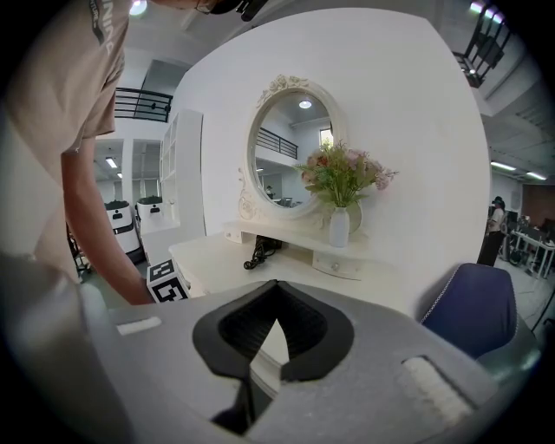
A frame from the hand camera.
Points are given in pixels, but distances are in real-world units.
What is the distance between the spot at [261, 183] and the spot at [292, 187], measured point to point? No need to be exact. Best guess: 20 centimetres.
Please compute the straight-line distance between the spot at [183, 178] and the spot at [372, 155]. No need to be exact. Roughly 138 centimetres in a straight line.
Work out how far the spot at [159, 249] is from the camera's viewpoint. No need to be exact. Close to 93 centimetres.
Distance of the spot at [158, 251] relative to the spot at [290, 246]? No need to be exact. roughly 117 centimetres
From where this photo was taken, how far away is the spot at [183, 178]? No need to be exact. Depth: 104 centimetres.
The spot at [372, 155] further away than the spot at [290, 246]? no
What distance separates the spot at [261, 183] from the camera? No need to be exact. 70 centimetres, roughly.
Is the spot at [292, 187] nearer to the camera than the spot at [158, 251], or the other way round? That would be the spot at [292, 187].
